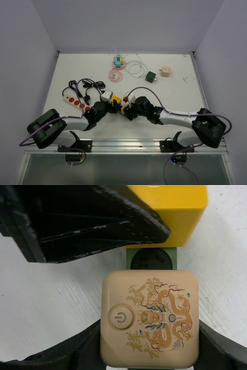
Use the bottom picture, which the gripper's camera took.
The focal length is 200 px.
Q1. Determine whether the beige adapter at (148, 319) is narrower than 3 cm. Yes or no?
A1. No

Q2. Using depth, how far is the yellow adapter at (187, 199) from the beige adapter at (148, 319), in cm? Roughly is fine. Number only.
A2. 7

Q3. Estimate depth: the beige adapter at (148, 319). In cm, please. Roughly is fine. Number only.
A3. 11

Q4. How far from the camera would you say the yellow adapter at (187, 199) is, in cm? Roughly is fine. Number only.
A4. 11

